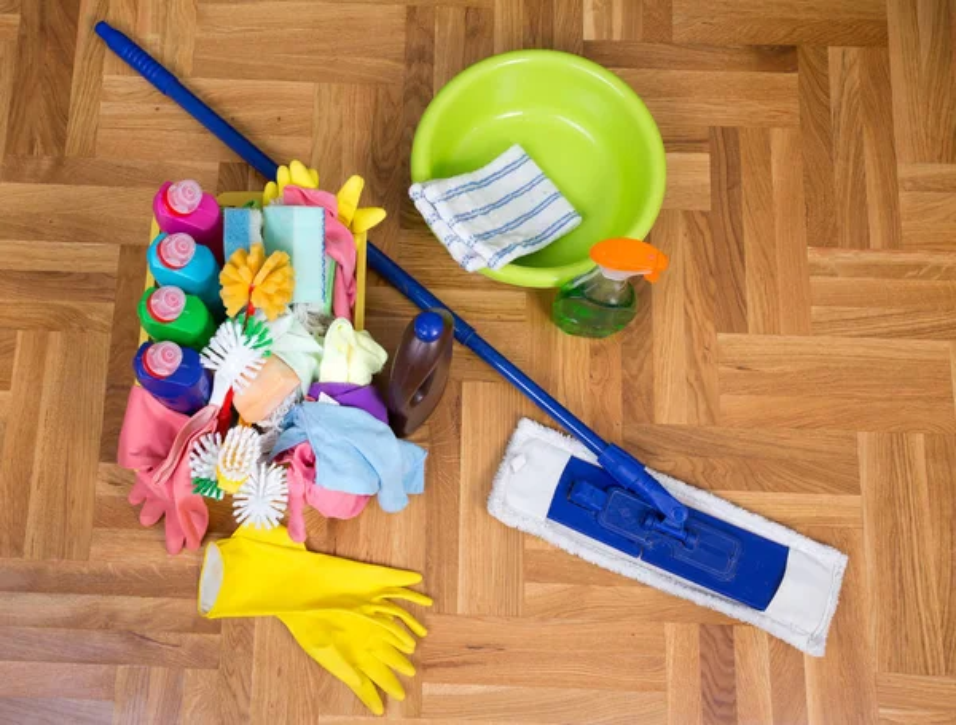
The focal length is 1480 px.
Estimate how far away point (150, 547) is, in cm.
178.5
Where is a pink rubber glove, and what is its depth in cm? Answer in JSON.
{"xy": [164, 467], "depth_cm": 159.3}
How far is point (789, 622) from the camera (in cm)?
177.4
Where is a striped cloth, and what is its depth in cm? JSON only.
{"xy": [496, 211], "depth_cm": 182.0}
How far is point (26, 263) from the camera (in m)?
1.864
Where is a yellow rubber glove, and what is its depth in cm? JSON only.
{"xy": [319, 606], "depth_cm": 174.5}
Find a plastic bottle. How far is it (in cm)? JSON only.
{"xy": [419, 370], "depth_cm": 157.2}
